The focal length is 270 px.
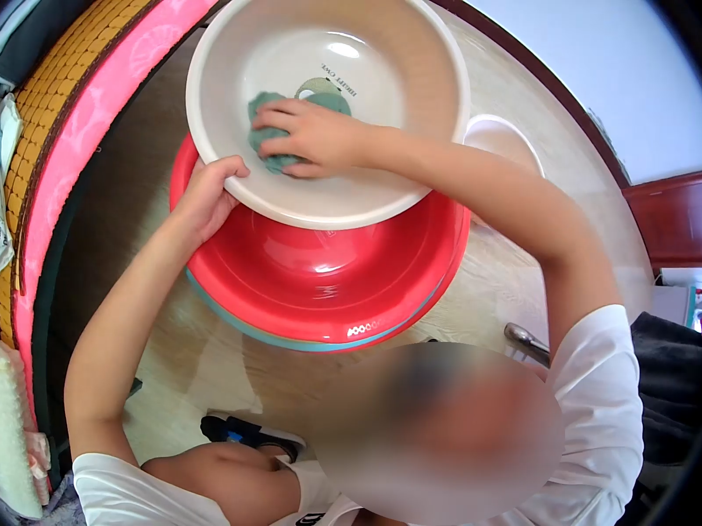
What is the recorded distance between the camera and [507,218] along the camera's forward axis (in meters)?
0.235

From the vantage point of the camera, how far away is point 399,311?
0.345 meters

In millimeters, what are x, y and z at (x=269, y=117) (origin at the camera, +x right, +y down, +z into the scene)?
(-102, -189, 301)

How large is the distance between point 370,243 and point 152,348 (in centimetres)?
62.1

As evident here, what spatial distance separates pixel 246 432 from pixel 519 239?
2.322ft

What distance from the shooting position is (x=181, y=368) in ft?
1.822

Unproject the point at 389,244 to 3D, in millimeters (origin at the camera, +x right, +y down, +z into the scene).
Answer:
(70, -34, 489)

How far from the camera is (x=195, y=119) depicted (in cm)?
23.0

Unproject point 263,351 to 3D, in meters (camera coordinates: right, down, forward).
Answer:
(-0.217, 0.224, 0.631)

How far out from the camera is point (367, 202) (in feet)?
1.314

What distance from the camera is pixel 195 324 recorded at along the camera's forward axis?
59.7 cm

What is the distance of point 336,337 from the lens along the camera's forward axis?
324 millimetres

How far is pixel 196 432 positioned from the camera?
1.728 feet

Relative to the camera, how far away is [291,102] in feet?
0.972

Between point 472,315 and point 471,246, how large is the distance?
19.3 cm
